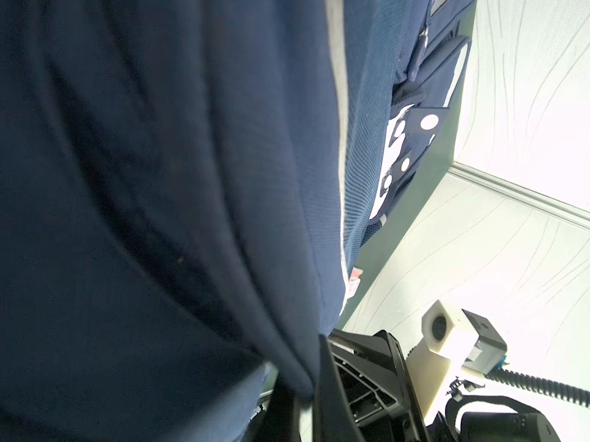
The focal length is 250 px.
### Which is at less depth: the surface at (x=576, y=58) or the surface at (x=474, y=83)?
The surface at (x=576, y=58).

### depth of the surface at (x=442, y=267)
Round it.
Roughly 27 in.

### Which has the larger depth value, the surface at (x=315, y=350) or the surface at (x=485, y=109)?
The surface at (x=485, y=109).

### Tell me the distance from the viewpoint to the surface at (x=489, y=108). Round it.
Roughly 21 in.

